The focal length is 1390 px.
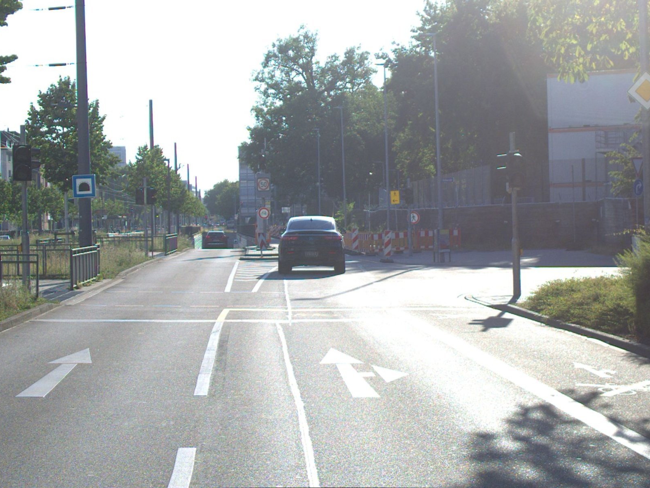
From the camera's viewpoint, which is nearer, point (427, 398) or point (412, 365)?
point (427, 398)

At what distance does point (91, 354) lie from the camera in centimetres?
1636

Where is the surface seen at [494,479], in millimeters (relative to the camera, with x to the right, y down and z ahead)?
(1035, 1427, 8504)

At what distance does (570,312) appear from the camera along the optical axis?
21162 mm

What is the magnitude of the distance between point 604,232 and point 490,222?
5.52m

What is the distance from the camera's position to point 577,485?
8197mm

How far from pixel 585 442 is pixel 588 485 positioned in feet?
6.12

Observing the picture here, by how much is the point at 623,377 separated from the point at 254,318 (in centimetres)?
978

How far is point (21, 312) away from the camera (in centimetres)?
2184

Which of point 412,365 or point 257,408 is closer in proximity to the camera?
point 257,408

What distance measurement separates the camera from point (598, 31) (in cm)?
2298

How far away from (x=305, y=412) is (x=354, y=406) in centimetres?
53

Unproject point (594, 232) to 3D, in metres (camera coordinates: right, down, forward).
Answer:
(12.39, -0.54, 63.84)

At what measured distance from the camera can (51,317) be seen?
2250 cm

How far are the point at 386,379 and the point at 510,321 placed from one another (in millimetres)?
8719

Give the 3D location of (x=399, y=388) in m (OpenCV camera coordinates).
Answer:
(0.71, 1.37, 13.34)

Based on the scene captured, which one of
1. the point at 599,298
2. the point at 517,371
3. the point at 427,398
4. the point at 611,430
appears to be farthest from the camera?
the point at 599,298

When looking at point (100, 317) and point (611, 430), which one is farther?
point (100, 317)

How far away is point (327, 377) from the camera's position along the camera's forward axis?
1416cm

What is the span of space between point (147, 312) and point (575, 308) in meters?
7.46

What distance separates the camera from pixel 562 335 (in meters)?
19.1

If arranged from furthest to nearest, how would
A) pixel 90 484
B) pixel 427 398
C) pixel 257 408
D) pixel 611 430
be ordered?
pixel 427 398, pixel 257 408, pixel 611 430, pixel 90 484

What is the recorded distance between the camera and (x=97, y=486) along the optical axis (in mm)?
8193
